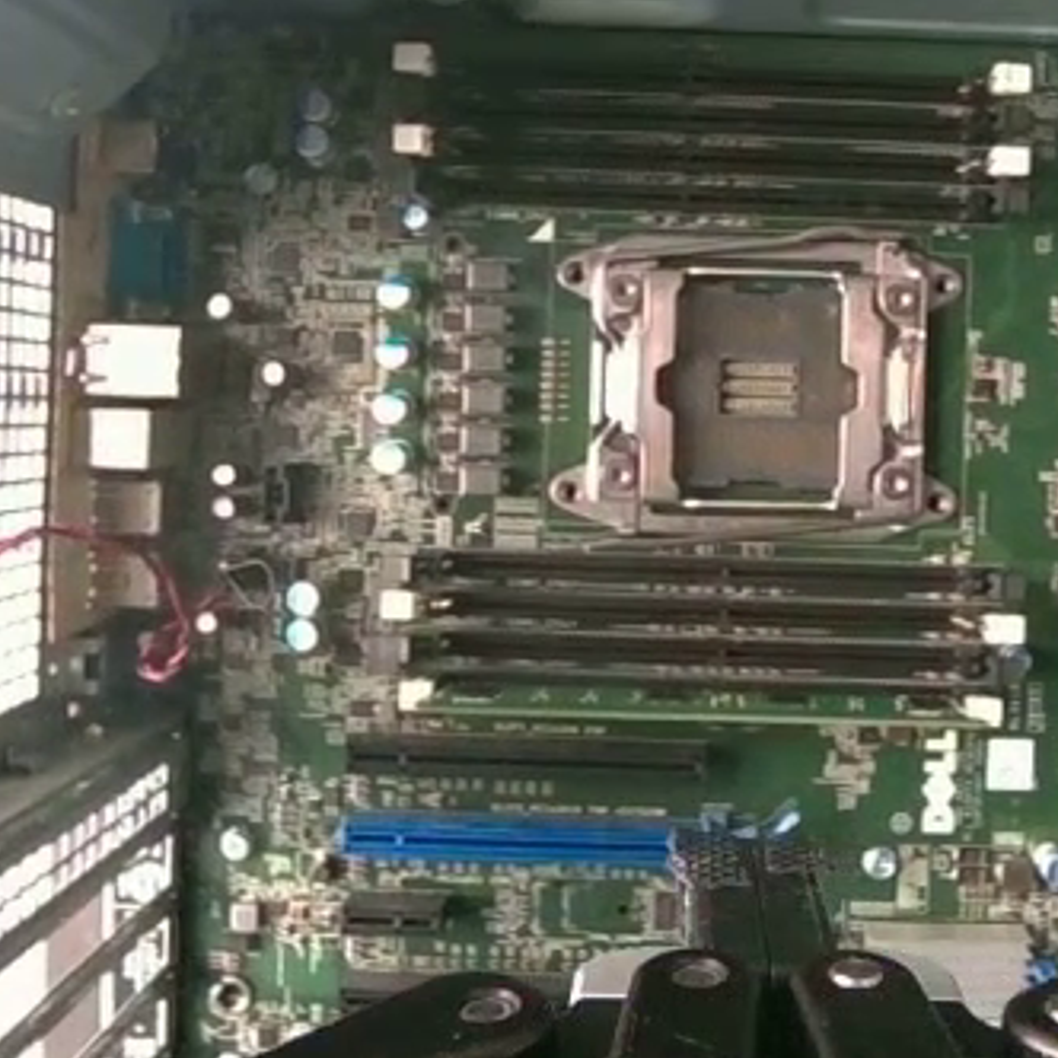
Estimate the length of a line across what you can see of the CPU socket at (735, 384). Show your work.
Actual size ~ 8.4 cm
Edges: (594, 384), (922, 384)
Size in the image = 922 - 594 = 328 px
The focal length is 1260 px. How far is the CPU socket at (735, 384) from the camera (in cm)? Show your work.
Depth = focal length * actual size / size in the image = 1260 * 8.4 / 328 = 32.3 cm
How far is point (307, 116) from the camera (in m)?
0.322
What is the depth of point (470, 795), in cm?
32.4
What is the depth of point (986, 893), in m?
0.324
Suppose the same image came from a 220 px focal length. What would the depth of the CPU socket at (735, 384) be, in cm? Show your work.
Depth = focal length * actual size / size in the image = 220 * 8.4 / 328 = 5.6 cm
